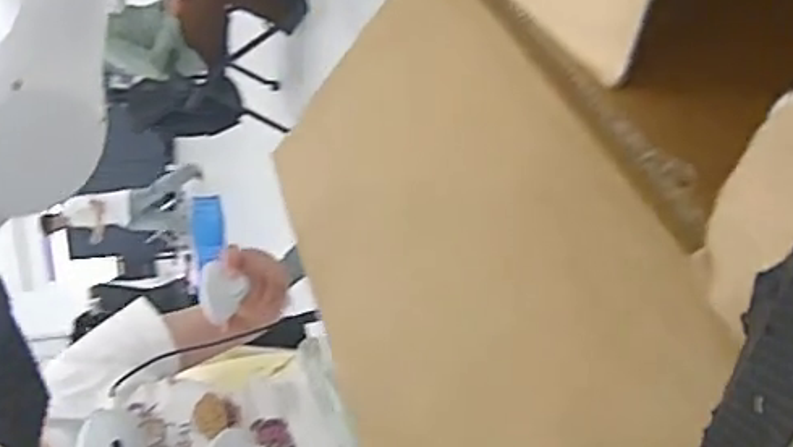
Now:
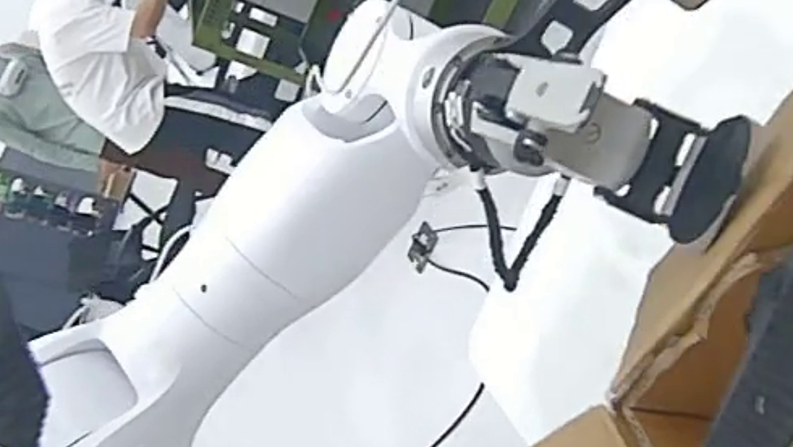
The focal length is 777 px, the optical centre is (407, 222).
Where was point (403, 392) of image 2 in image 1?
hidden
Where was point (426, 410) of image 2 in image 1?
hidden
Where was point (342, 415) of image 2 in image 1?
hidden
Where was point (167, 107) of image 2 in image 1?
out of view
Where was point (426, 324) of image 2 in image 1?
hidden
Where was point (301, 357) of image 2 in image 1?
hidden
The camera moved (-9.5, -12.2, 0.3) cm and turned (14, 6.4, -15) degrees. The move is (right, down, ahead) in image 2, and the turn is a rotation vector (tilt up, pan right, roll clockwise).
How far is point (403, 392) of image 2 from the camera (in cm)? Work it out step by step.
Match in image 1: hidden, so can't triangulate
Estimated depth ≈ 203.4 cm
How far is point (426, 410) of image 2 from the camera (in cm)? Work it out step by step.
Match in image 1: hidden, so can't triangulate
Estimated depth ≈ 192.9 cm
